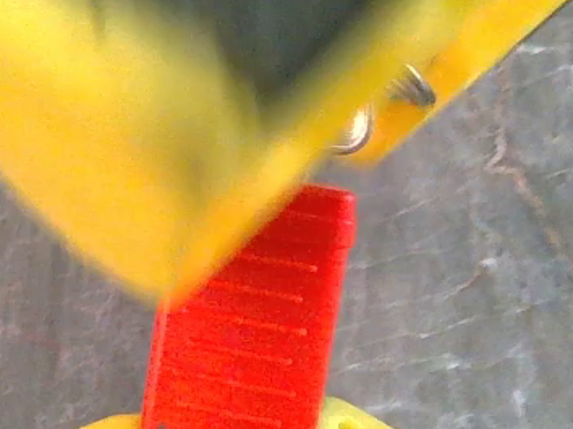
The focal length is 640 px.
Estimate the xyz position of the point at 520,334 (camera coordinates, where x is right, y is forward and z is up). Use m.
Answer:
(0.073, 0.208, -0.037)

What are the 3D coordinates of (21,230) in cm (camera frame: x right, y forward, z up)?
(-11.7, 27.1, -0.7)

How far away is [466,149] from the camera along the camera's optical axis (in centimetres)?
23.3

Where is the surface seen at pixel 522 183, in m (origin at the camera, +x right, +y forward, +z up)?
(0.079, 0.224, 0.010)

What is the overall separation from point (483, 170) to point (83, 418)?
0.562 feet

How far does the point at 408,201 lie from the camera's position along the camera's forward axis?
232 millimetres

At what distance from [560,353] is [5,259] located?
21.7cm

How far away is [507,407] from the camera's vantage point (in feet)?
0.664

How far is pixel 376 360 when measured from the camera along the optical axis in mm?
216

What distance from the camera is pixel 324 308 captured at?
7.4cm

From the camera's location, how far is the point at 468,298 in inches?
8.49

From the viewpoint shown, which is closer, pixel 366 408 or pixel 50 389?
pixel 366 408

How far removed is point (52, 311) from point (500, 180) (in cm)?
17.8

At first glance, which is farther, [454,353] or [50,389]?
[50,389]

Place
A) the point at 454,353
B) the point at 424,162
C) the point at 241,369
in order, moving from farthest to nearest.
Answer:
the point at 424,162 > the point at 454,353 > the point at 241,369

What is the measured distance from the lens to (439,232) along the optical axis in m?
0.225

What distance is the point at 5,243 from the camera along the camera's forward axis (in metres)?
0.270

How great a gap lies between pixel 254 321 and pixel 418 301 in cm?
15.4

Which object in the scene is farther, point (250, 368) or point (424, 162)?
point (424, 162)

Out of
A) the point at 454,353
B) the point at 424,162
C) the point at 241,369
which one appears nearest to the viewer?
the point at 241,369

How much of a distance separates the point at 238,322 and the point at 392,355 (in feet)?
0.498

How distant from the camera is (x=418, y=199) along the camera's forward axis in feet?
0.757
